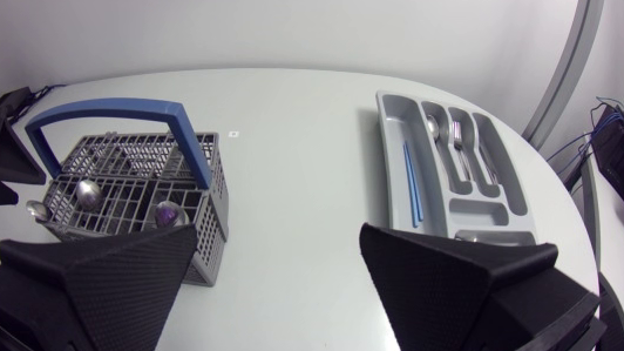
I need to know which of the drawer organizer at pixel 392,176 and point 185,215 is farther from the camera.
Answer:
The drawer organizer at pixel 392,176.
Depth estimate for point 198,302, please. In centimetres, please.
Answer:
27.5 centimetres.
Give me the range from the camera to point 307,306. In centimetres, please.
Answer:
28.9 centimetres.
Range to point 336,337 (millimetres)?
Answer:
267 millimetres.
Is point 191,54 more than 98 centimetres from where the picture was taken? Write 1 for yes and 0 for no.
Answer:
0
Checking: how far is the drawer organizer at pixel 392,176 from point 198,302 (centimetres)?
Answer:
30.6 centimetres.
